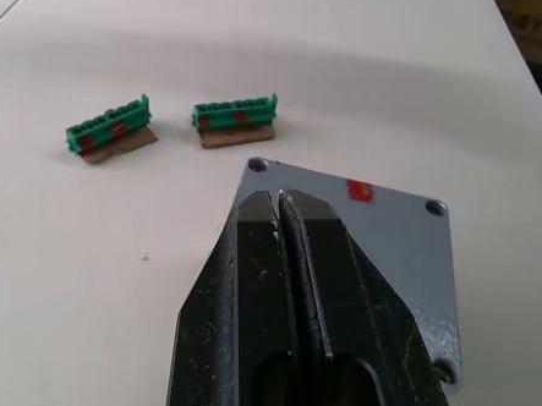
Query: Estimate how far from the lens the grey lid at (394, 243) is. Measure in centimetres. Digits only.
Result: 17.1
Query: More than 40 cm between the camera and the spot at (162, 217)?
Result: no
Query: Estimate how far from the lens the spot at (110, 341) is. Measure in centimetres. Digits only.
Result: 18.5
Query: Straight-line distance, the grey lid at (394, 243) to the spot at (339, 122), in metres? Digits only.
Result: 0.137
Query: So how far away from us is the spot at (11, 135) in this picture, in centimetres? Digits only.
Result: 24.6
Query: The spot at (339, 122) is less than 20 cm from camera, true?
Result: no
